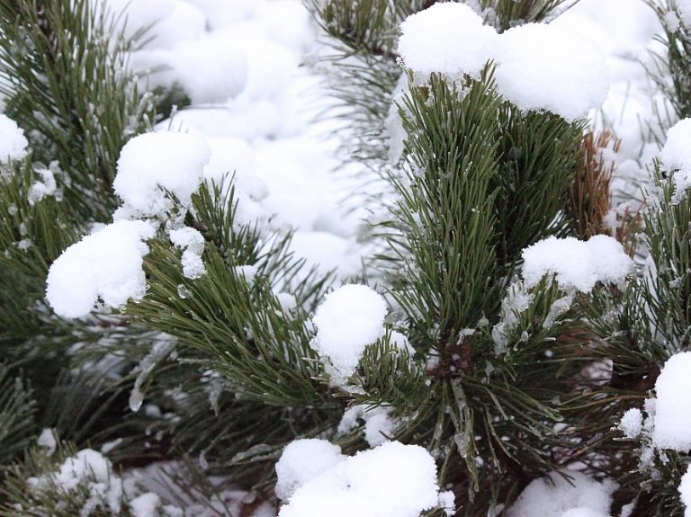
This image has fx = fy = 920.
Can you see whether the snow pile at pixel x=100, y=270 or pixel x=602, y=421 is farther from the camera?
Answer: pixel x=602, y=421
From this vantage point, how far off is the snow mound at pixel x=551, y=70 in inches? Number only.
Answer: 20.0
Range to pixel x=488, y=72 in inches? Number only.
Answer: 20.1
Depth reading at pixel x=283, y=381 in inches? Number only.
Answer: 22.6
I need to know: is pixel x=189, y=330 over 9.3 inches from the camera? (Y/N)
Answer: Y
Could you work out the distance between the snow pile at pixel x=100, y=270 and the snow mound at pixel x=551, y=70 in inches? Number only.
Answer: 10.7
